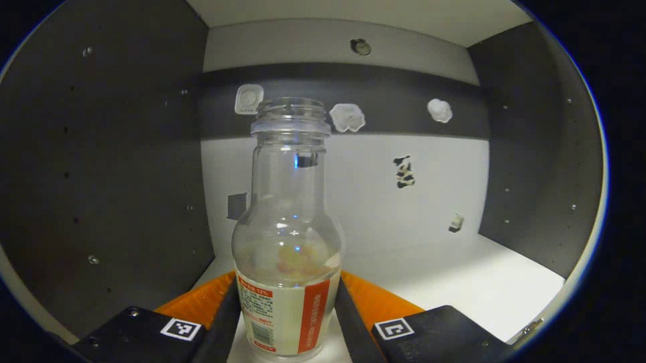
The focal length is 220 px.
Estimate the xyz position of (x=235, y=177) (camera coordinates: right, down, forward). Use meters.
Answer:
(-0.112, -0.006, 0.258)

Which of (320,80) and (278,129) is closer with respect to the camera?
(278,129)

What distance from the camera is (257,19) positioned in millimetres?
228

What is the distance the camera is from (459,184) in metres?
0.307

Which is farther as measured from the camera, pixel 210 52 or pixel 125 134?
pixel 210 52

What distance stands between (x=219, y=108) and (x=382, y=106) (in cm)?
22.0

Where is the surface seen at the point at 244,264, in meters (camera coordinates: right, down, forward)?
(-0.037, 0.047, 0.094)

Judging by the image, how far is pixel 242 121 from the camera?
0.818ft

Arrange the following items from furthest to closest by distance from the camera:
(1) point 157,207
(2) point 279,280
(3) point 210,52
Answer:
(3) point 210,52
(1) point 157,207
(2) point 279,280

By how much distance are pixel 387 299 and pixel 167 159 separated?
223 mm

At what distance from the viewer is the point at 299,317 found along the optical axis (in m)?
0.094

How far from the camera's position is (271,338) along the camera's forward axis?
95mm

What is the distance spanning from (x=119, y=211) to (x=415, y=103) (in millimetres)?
366

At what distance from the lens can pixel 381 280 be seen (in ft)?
0.788

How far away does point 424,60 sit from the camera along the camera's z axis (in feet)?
0.892

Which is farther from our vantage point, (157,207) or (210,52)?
(210,52)

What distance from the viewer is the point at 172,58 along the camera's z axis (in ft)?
0.487

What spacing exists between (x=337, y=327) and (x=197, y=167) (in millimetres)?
261

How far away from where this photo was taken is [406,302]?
0.094 meters

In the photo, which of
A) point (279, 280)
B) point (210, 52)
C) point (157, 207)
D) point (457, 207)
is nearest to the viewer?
point (279, 280)

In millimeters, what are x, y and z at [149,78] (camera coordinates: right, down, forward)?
(-146, -106, 120)

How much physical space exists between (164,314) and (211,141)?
242 millimetres

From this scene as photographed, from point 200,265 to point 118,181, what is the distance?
0.175m
